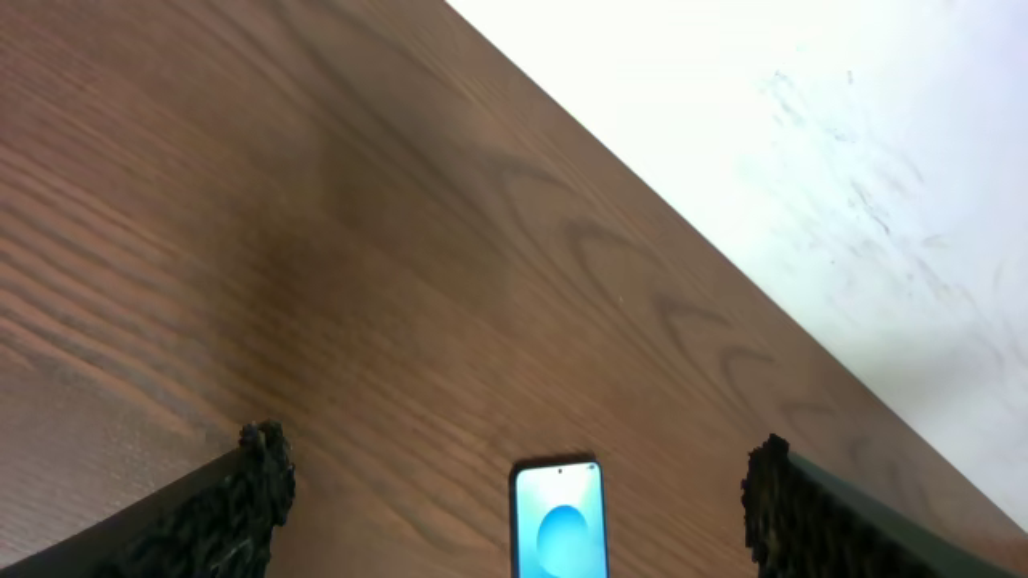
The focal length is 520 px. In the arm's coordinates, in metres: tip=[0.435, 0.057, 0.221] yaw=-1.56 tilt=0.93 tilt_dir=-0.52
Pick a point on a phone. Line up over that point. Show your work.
Phone: at (558, 524)
Going straight down, the gripper lands at: (275, 458)
Error right in the image ≈ 0.183 m
Error up in the image ≈ -0.041 m
Image right, in the arm's axes = (cos(yaw), sin(yaw)) = (cos(-1.56), sin(-1.56)) = (0.011, -1.000)
Image up, in the arm's axes = (-sin(yaw), cos(yaw)) = (1.000, 0.011)
Move = error right · image right + error up · image up = 0.183 · (0.011, -1.000) + (-0.041) · (1.000, 0.011) = (-0.039, -0.183) m
New position = tip + move = (0.435, 0.057) + (-0.039, -0.183) = (0.396, -0.126) m
Distance to move = √((-0.039)² + (-0.183)²) = 0.187 m
Lined up before moving (within 0.02 m)? 0.187 ≥ 0.02, so no
